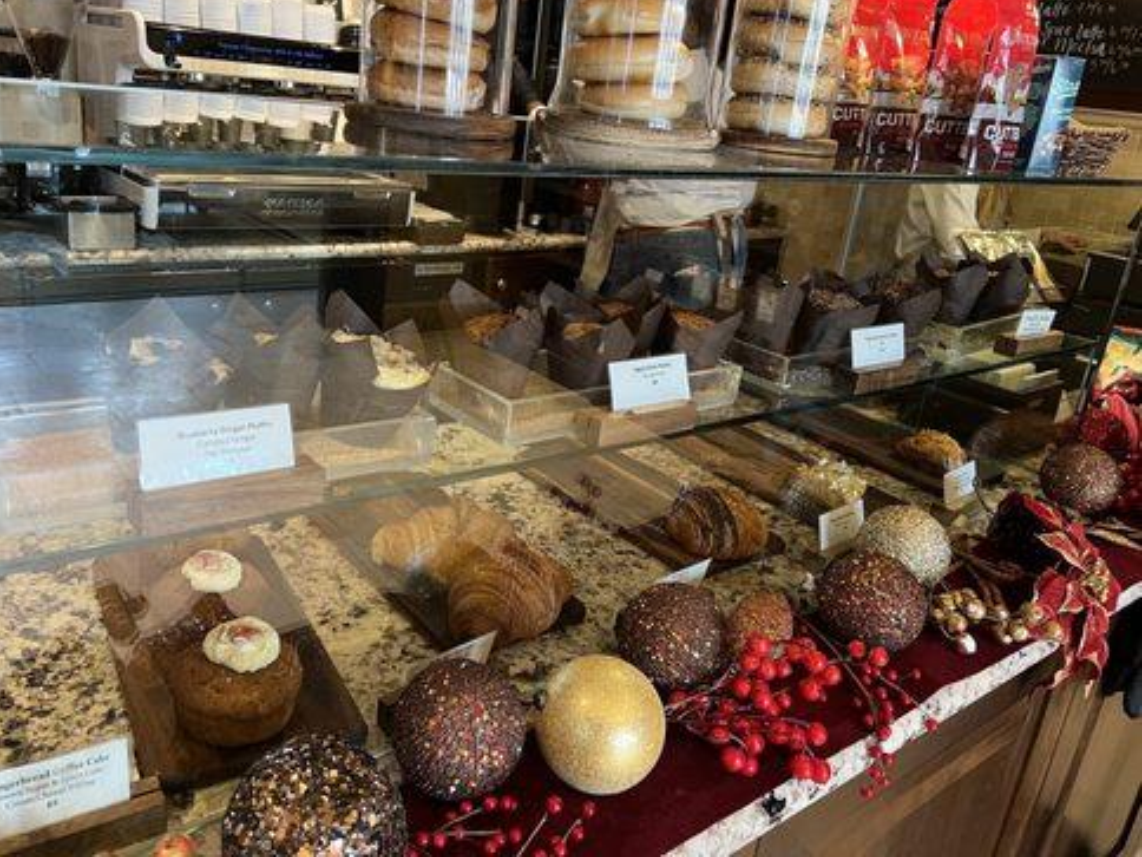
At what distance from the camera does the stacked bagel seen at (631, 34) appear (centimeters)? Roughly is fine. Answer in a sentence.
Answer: The stacked bagel seen at (631, 34) sits 106 centimetres from the camera.
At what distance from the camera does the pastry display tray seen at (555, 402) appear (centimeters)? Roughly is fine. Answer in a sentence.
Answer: The pastry display tray seen at (555, 402) sits 112 centimetres from the camera.
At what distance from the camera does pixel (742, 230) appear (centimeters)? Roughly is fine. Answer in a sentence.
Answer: Pixel (742, 230) sits 139 centimetres from the camera.
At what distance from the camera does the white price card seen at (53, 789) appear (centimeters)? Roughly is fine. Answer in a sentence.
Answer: The white price card seen at (53, 789) sits 82 centimetres from the camera.
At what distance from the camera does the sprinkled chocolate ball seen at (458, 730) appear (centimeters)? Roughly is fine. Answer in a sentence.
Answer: The sprinkled chocolate ball seen at (458, 730) sits 88 centimetres from the camera.
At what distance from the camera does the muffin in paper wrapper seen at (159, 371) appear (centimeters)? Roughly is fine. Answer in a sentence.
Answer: The muffin in paper wrapper seen at (159, 371) sits 99 centimetres from the camera.
